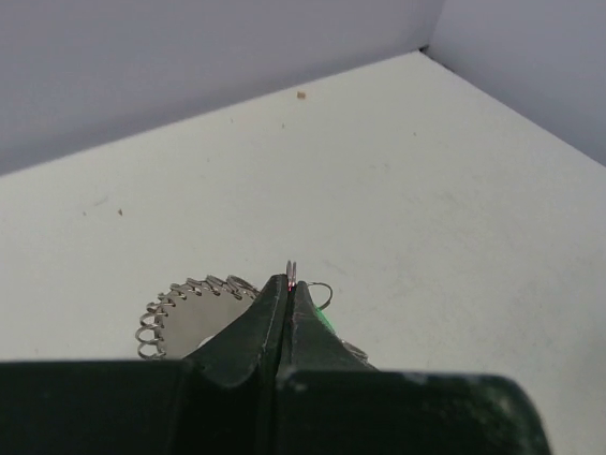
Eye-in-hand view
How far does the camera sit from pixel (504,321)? 0.351 meters
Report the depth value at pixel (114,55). 0.390 meters
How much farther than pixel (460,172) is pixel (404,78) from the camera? 0.124 meters
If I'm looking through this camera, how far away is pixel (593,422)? 0.303 meters
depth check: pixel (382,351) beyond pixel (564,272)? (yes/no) No
